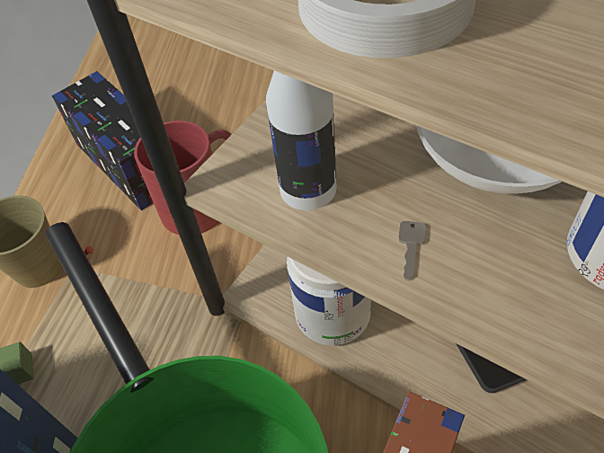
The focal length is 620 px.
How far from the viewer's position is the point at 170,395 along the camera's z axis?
54.1 cm

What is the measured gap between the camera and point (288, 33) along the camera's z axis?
1.071ft

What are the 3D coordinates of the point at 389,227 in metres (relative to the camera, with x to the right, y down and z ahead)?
(0.068, 0.001, 0.473)

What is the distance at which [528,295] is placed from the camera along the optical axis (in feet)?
1.411

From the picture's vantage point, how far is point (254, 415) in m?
0.588

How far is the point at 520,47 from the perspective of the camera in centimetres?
30.7

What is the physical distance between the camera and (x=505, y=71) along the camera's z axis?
29.7 cm

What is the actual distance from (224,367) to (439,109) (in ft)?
1.036

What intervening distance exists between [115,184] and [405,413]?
0.512m

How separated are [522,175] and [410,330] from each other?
208 millimetres

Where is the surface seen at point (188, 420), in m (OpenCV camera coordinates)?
(-0.108, 0.185, 0.590)

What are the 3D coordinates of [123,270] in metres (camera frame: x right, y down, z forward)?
(-0.203, 0.051, 0.704)

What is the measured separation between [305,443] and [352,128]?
287 mm

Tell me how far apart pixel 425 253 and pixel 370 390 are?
7.53 inches

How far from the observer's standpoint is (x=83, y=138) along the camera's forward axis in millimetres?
770

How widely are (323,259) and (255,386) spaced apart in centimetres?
14.4

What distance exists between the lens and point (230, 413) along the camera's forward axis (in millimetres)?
591

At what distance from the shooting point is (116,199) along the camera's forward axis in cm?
76.9
